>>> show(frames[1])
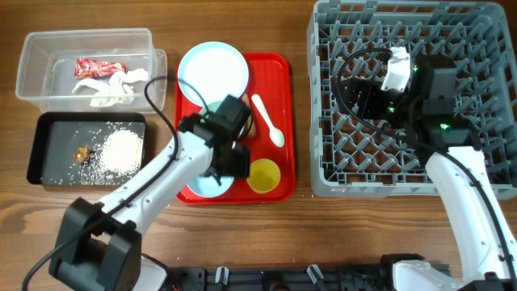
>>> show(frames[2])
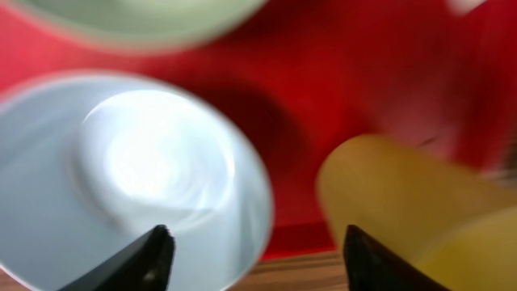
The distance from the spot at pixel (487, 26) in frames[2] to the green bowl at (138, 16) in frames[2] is 17.9 cm.
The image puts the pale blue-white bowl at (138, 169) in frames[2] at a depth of 14.9 cm.
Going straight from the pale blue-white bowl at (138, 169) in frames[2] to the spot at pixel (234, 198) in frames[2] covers 5.8 cm.
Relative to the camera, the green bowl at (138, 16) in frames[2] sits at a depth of 12.0 cm.
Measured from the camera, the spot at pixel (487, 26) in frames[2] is 13.9 cm away.
